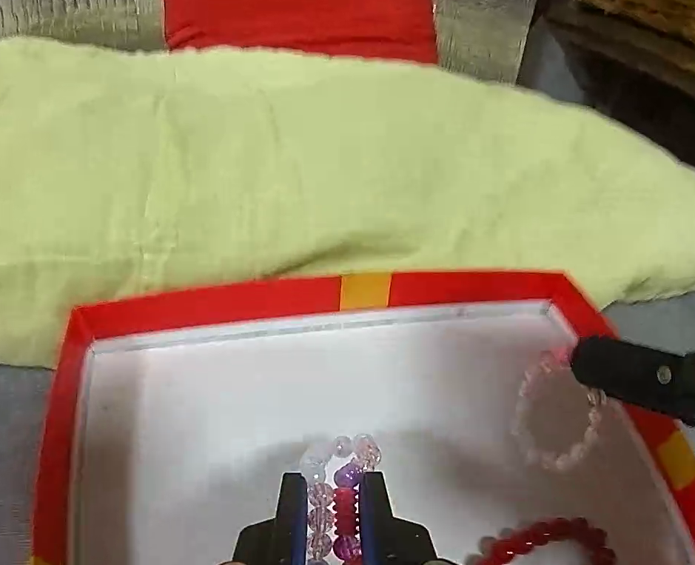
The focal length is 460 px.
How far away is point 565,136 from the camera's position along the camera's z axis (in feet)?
1.011

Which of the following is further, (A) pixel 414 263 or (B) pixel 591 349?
(A) pixel 414 263

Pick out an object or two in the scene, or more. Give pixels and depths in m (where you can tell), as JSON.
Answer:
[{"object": "red bead bracelet", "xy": [549, 546]}, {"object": "long lime-green cushion", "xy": [179, 181], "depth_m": 0.190}, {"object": "red-rimmed box", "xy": [207, 298], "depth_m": 0.197}]

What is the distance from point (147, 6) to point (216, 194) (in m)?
0.616

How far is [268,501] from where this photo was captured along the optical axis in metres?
0.149

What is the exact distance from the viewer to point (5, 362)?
0.177 m

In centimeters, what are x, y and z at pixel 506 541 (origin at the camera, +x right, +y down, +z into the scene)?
(6.0, 9.1, 13.8)

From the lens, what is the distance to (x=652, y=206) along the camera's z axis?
28.0cm

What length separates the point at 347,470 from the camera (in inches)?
4.72

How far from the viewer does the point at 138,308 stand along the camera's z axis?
187mm

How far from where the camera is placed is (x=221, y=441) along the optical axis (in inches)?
6.53

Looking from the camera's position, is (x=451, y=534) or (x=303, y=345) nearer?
(x=451, y=534)

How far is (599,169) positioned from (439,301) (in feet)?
0.590

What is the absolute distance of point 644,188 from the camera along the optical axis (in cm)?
28.8

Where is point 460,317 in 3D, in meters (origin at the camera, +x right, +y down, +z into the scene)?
(0.060, 0.017, 0.237)

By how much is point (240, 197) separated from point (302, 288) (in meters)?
0.051

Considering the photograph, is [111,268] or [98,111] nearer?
[111,268]

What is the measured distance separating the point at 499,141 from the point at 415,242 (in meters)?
0.121
